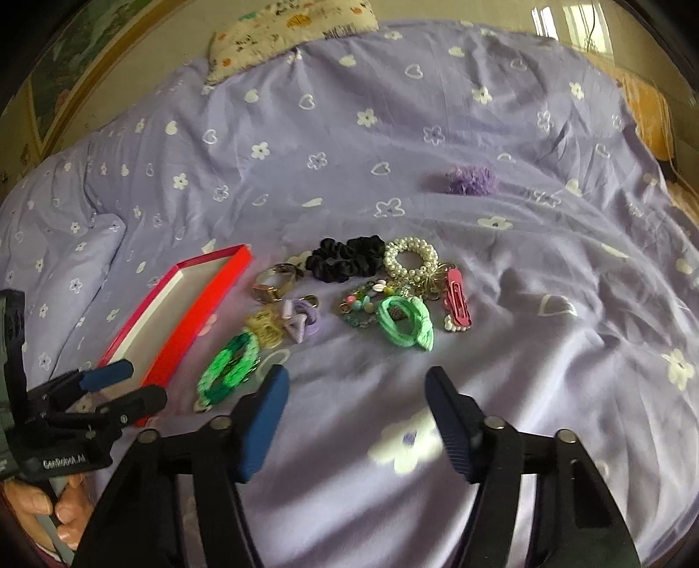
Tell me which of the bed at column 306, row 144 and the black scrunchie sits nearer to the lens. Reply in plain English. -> Comparing how far the bed and the black scrunchie are from the camera, the nearer is the black scrunchie.
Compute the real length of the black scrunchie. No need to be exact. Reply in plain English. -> End to end, the black scrunchie spans about 0.09m.
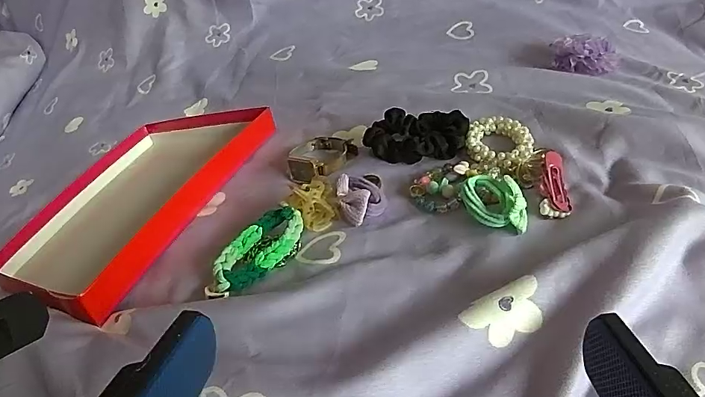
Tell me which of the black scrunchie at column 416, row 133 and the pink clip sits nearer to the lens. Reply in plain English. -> Comparing how far the black scrunchie at column 416, row 133 and the pink clip are from the camera, the nearer is the pink clip.
